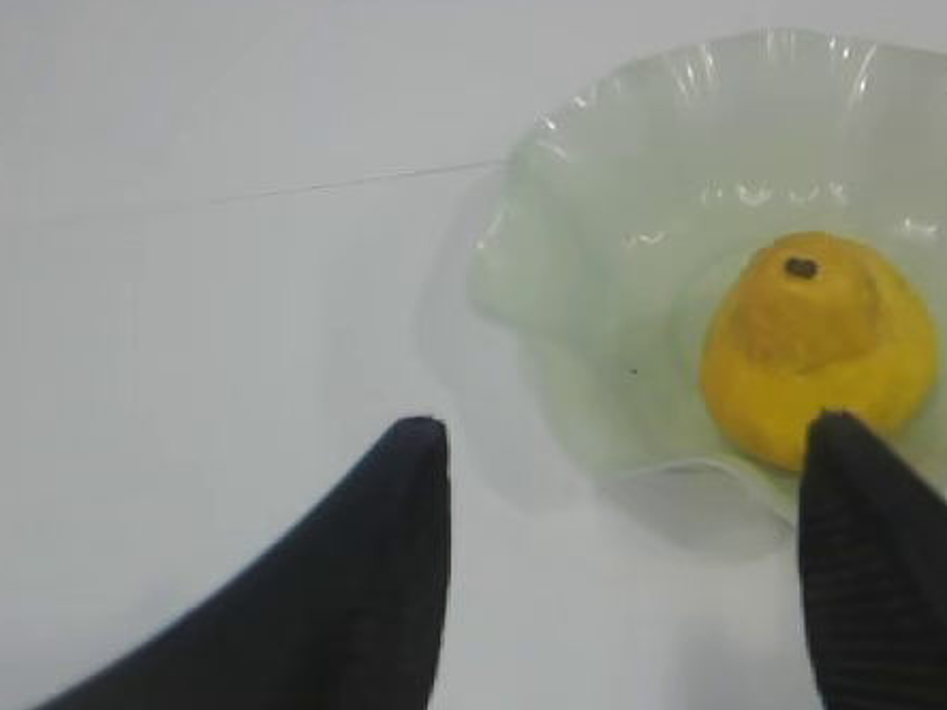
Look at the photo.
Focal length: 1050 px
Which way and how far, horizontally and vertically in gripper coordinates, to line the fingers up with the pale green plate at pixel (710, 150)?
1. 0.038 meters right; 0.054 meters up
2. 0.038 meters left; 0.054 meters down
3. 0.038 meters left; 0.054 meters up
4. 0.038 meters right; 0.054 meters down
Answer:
4
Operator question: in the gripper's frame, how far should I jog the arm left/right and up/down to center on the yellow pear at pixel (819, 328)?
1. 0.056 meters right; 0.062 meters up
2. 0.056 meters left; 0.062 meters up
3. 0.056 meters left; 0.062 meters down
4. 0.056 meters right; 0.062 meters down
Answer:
4
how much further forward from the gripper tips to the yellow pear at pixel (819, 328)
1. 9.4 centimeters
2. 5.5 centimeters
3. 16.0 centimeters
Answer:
3
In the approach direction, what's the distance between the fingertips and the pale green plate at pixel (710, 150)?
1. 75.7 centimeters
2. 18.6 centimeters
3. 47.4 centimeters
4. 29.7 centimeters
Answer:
4
